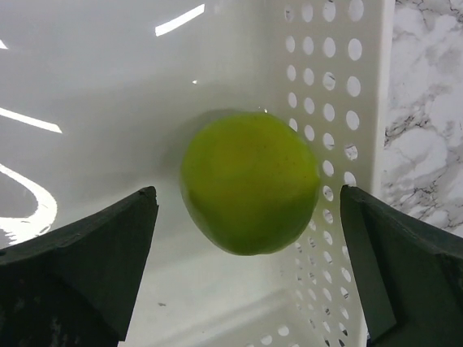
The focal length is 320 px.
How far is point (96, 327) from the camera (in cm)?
9.4
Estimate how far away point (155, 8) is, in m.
0.15
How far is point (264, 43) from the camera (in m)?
0.18
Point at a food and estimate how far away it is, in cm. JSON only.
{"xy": [249, 174], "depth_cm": 13.6}
